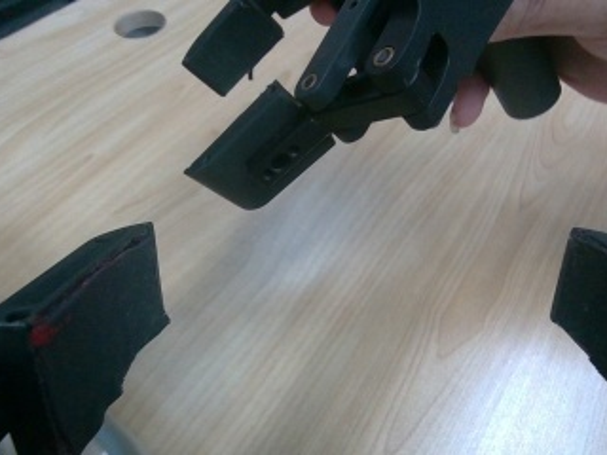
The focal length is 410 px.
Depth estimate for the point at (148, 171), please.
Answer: around 0.304 m
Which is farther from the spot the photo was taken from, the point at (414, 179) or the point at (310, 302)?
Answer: the point at (414, 179)
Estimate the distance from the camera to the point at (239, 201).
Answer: around 0.124 m
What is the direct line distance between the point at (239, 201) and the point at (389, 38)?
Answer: around 0.061 m
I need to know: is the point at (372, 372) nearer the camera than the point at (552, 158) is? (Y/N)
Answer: Y
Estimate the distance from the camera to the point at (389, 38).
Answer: around 0.097 m
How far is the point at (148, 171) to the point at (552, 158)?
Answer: around 0.306 m
